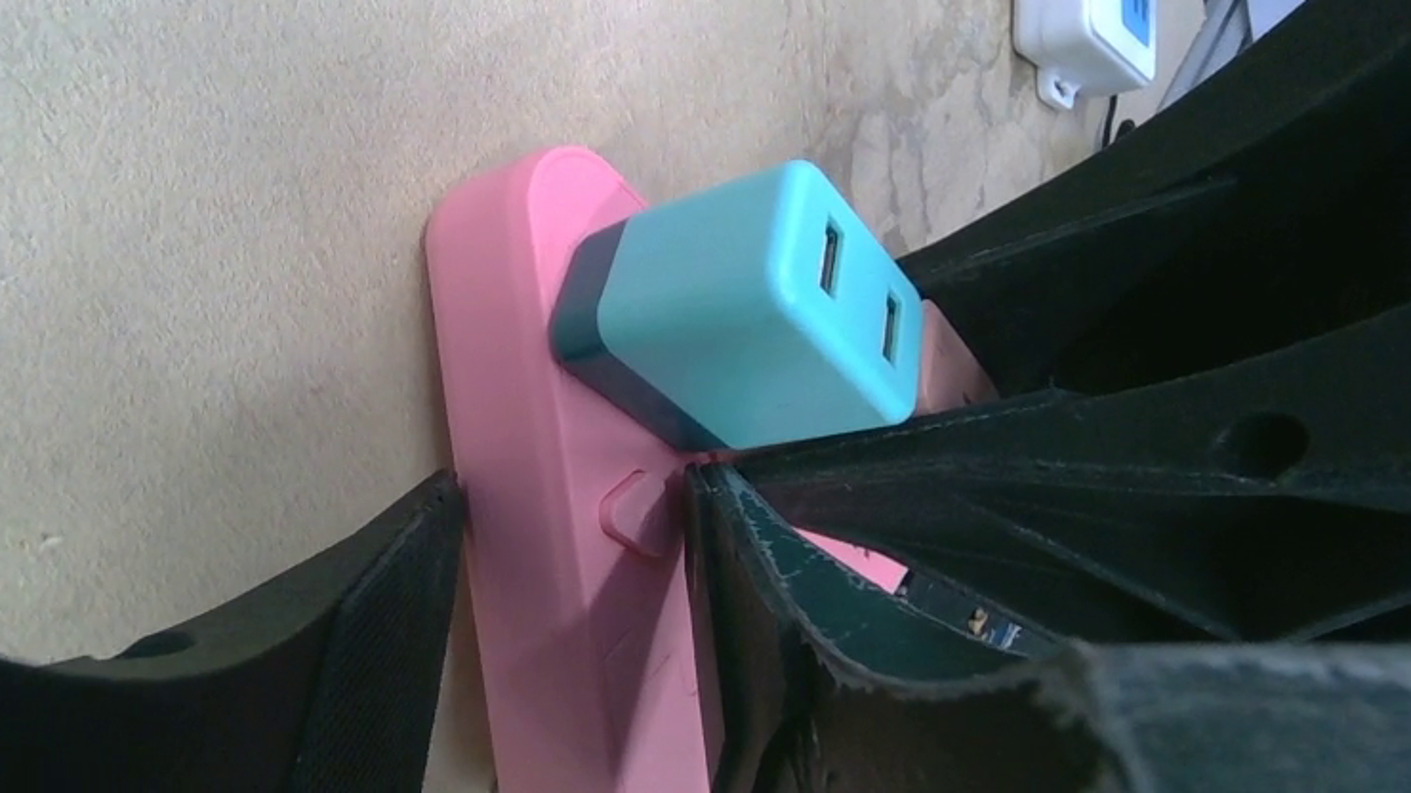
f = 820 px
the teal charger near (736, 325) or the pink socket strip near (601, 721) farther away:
the pink socket strip
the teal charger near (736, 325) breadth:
5.6 cm
